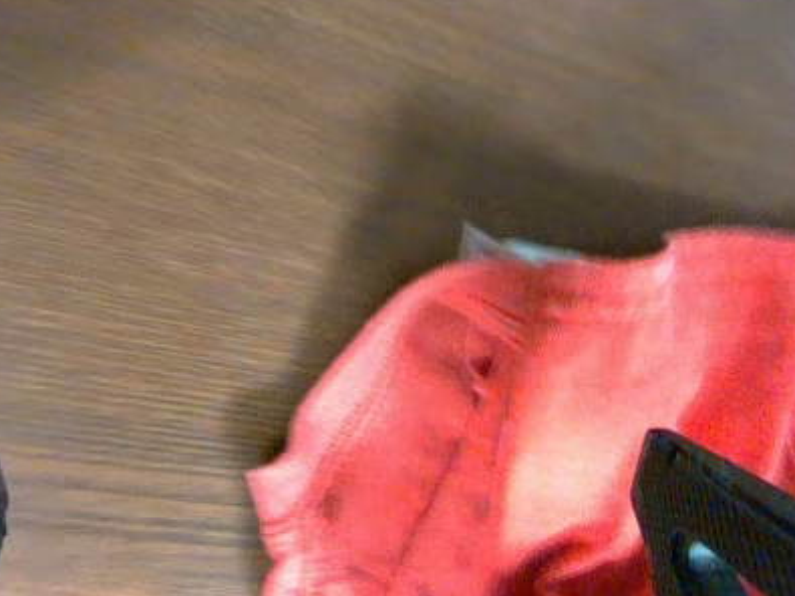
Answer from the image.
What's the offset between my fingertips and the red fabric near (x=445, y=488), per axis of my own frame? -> right 0.038 meters / down 0.084 meters / forward 0.074 meters
